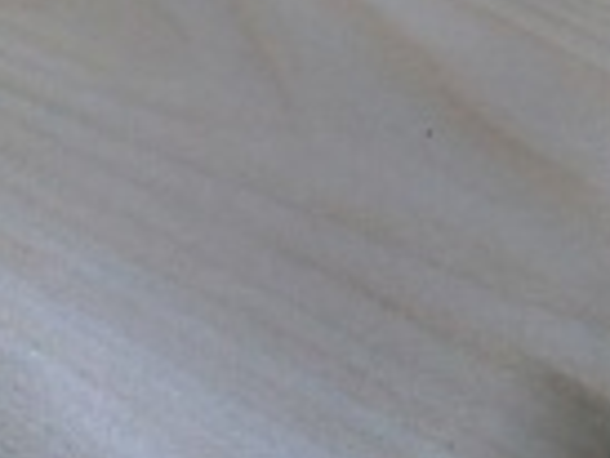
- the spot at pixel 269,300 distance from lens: 4.4 in
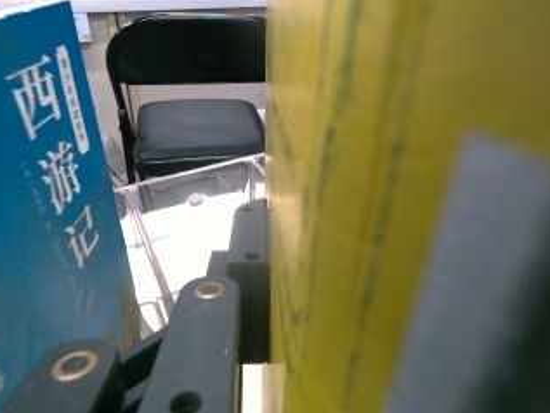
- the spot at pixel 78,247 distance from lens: 6.5 in
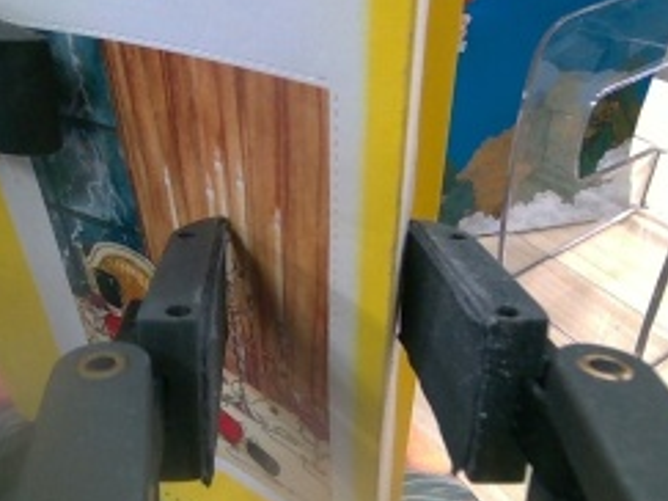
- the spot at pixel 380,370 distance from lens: 3.8 in
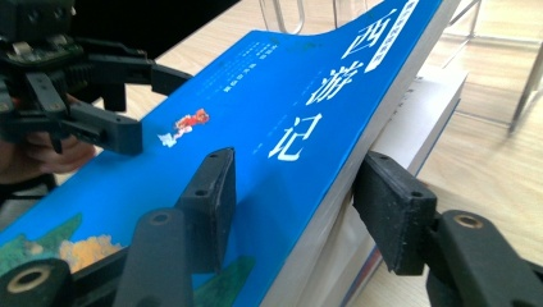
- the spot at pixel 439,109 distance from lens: 5.3 in
